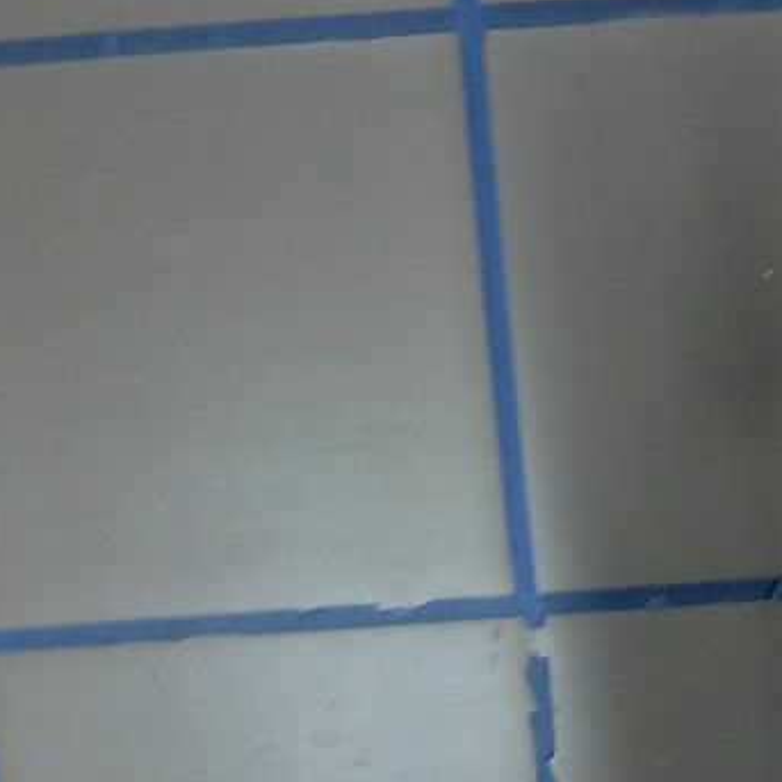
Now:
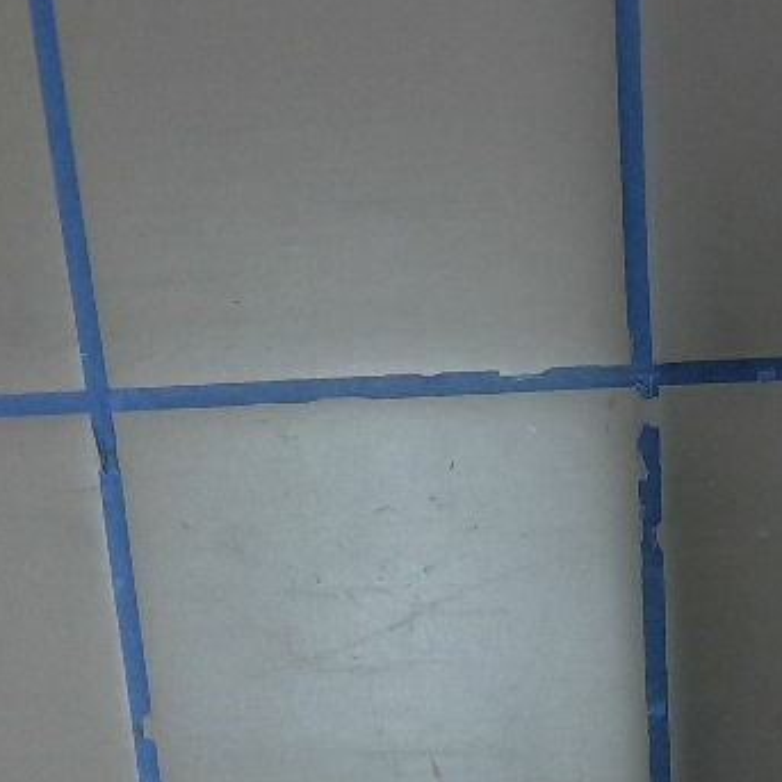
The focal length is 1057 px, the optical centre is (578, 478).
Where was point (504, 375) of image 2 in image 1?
[383, 608]
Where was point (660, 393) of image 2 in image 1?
[547, 622]
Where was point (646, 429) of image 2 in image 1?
[535, 660]
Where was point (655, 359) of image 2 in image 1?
[540, 589]
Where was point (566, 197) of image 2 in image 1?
[443, 428]
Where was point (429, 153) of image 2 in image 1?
[300, 388]
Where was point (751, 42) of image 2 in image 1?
[626, 272]
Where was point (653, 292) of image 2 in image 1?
[536, 522]
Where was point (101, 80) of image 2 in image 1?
out of view
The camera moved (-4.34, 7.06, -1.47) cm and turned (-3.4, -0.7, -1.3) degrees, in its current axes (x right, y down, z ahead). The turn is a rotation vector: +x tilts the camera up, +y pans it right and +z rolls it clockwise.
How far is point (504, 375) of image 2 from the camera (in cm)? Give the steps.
Match in image 1: (383, 608)
Lens distortion: small
Corrected for the turn = (383, 608) rotated by (3.4, 0.7, 1.3) degrees = (395, 540)
Shift in y = 540 - 375 = 165 px
Pixels from centre = 540 - 478 = 62 px
Depth = (focal length × move down - pixels from centre × move ahead) / shift = (1057 × 7.06 - 62 × (-1.47)) / 165 = (7462.42 - (-91.14)) / 165 = 7553.56 / 165 = 45.8 cm
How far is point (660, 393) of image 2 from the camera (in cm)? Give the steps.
Match in image 1: (547, 622)
Lens distortion: small
Corrected for the turn = (547, 622) rotated by (3.4, 0.7, 1.3) degrees = (558, 558)
Shift in y = 558 - 393 = 165 px
Pixels from centre = 558 - 478 = 80 px
Depth = (focal length × move down - pixels from centre × move ahead) / shift = (1057 × 7.06 - 80 × (-1.47)) / 165 = (7462.42 - (-117.6)) / 165 = 7580.02 / 165 = 45.9 cm
